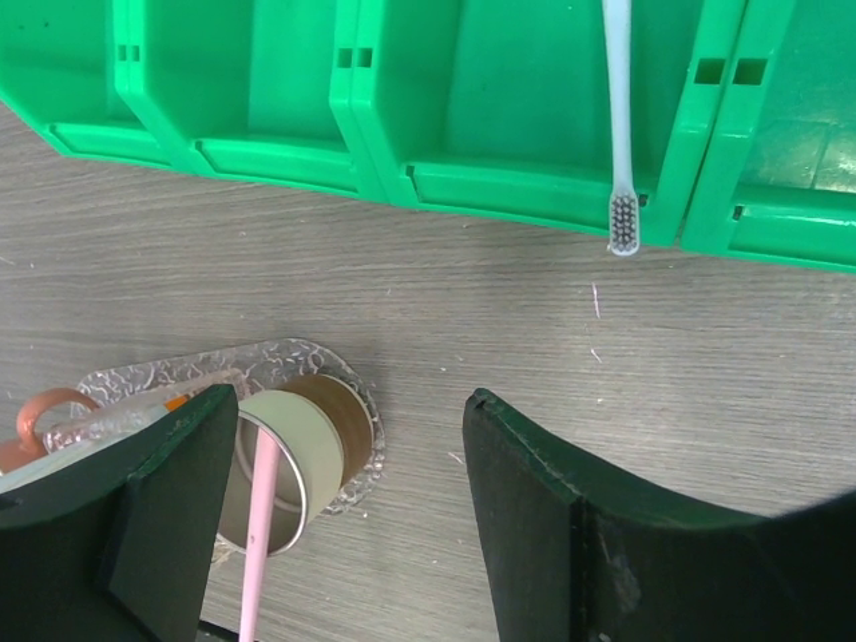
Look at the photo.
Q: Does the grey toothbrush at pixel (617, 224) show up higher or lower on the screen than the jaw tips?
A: The grey toothbrush at pixel (617, 224) is higher in the image.
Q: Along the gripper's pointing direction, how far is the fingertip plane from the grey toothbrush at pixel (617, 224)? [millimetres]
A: Around 73 mm forward.
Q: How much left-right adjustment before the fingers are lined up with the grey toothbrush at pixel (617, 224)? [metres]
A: Estimate: 0.093 m to the right.
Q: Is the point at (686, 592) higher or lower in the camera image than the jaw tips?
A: The point at (686, 592) is lower in the camera image.
